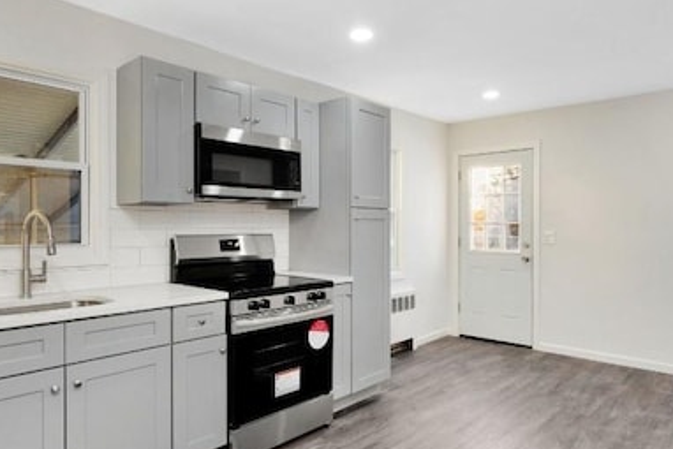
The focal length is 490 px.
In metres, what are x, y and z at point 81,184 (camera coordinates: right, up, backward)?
(-1.44, 0.23, -2.76)

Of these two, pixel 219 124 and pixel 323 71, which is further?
pixel 323 71

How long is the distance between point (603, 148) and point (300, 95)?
2.95m

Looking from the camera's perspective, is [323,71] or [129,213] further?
[323,71]

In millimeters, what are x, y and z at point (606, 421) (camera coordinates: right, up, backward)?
(1839, -1342, -3339)

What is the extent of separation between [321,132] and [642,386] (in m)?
3.34

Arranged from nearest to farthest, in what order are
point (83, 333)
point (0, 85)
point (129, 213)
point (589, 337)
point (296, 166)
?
point (83, 333)
point (0, 85)
point (129, 213)
point (296, 166)
point (589, 337)

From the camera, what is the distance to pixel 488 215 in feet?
18.2

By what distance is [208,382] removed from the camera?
260cm

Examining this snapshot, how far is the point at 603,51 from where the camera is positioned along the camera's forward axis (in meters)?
3.47

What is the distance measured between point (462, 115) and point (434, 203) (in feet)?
3.32

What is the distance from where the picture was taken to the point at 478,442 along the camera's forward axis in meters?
3.02

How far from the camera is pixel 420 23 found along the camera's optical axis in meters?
3.02

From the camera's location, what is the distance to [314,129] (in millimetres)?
3699

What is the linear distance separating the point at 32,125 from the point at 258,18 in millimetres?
1391

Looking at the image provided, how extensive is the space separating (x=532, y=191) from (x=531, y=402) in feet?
7.64

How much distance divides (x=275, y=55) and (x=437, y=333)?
3574mm

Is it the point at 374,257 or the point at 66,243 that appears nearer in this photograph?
the point at 66,243

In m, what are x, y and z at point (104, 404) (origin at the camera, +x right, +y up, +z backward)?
(-1.05, -0.81, -2.19)

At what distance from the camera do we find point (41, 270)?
2.53 metres

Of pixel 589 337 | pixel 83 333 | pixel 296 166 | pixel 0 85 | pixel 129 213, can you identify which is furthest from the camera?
pixel 589 337

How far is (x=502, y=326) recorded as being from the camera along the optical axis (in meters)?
5.38

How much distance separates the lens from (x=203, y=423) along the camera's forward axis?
8.44ft
